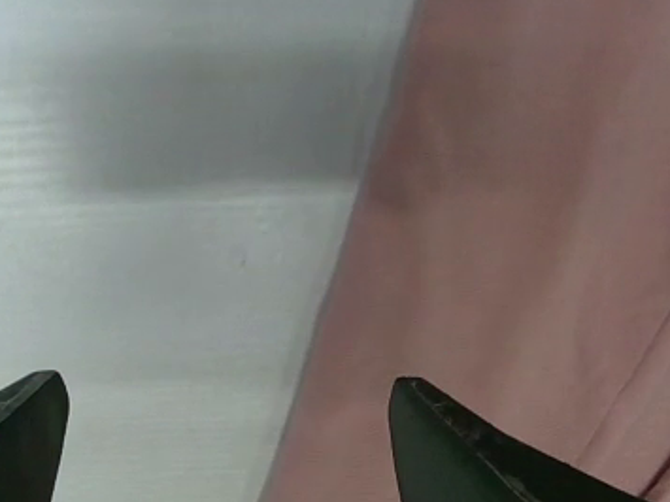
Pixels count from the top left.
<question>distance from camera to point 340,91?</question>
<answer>About 18.7 cm from the camera.</answer>
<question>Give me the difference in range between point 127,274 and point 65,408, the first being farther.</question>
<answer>It's 5.1 cm deeper.</answer>
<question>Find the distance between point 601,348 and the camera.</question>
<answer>23.6 cm from the camera.</answer>
